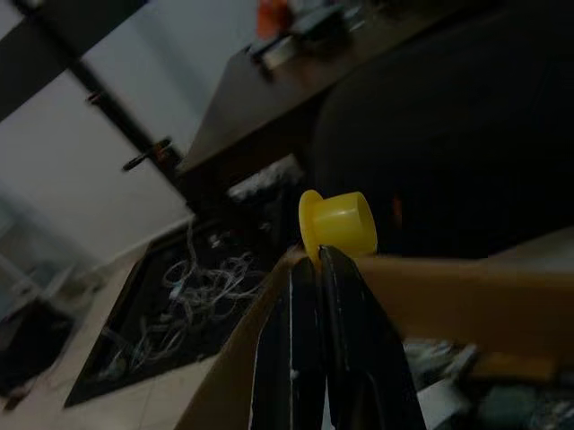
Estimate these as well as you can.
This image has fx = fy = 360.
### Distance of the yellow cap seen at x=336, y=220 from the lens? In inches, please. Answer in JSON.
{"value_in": 4.7}

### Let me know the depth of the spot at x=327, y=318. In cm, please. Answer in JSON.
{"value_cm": 7.8}

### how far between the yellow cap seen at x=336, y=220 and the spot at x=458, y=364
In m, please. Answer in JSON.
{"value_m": 0.320}

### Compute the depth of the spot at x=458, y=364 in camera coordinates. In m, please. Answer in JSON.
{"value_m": 0.360}

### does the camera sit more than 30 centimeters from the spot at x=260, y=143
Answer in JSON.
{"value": true}

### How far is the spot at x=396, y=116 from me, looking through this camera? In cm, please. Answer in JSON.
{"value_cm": 42.7}

